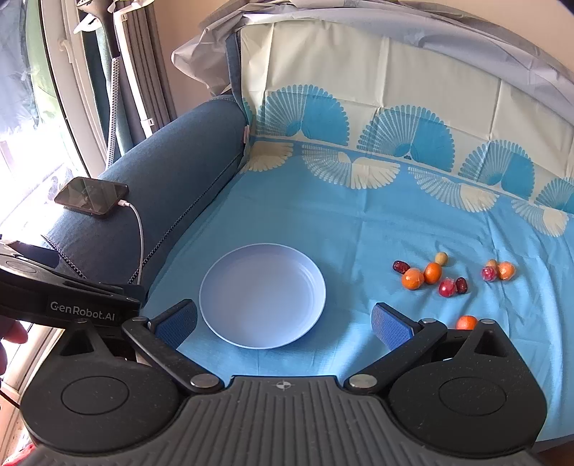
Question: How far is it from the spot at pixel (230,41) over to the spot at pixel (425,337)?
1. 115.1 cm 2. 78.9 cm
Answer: 2.

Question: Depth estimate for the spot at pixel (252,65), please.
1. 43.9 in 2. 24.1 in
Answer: 2.

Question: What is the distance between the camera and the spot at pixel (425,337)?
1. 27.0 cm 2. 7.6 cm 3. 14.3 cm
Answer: 2.

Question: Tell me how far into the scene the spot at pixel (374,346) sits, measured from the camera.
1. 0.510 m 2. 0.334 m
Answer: 2.

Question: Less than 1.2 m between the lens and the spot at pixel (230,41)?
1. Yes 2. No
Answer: 1.

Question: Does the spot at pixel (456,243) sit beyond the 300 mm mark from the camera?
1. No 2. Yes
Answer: 2.

